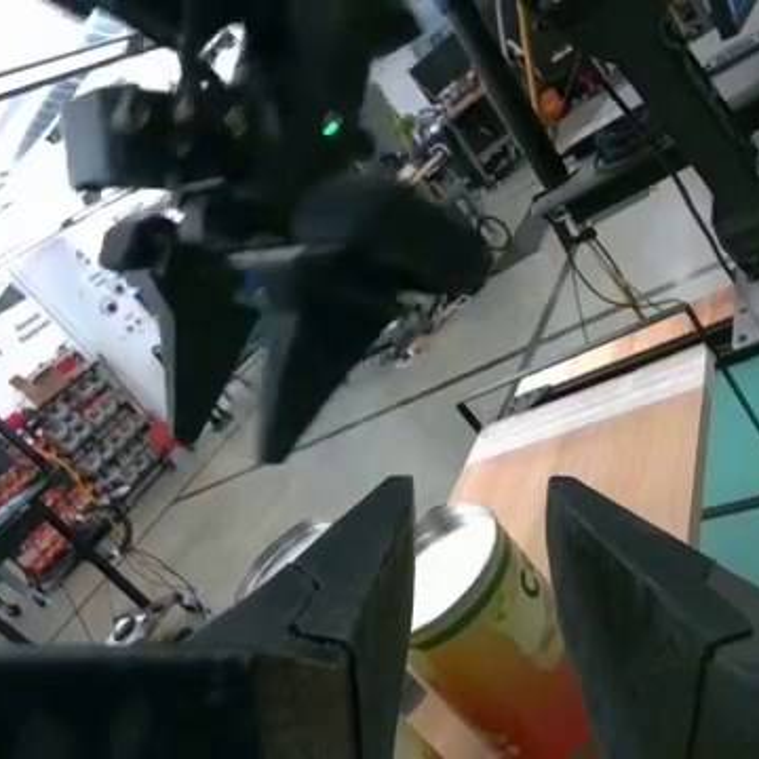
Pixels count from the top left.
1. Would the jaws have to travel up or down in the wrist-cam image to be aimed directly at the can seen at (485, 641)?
down
